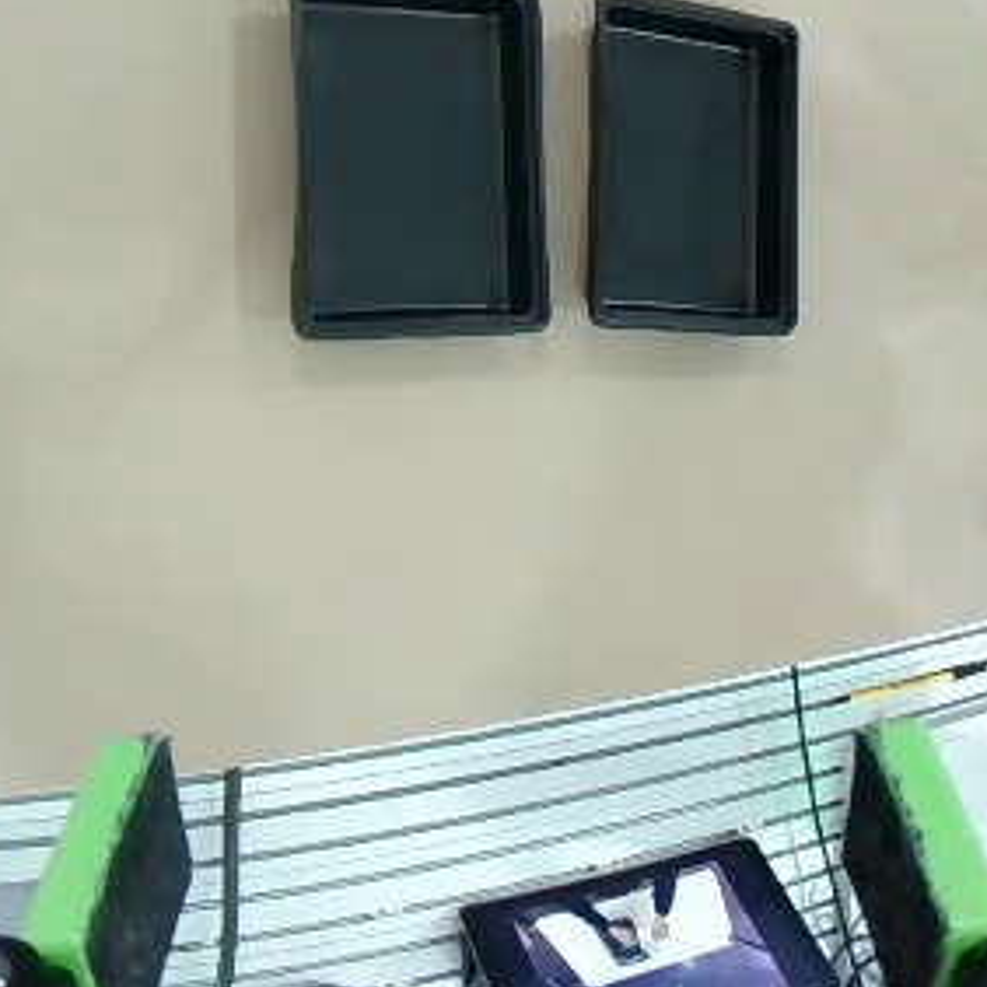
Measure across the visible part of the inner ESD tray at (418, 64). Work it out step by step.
Real size: about 13.1 cm
Opposite edges: (297, 152), (542, 150)
Apparent size = sqrt((542 - 297)^2 + (152 - 150)^2) = 245 px
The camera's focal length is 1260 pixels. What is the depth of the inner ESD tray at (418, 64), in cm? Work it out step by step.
Depth = focal length * real size / apparent size = 1260 * 13.1 / 245 = 67.4 cm
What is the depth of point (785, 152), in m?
0.73
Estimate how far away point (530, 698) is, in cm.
70.3
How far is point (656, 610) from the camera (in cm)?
73.3
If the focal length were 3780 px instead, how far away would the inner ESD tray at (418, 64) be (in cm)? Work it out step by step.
Depth = focal length * real size / apparent size = 3780 * 13.1 / 245 = 202.1 cm
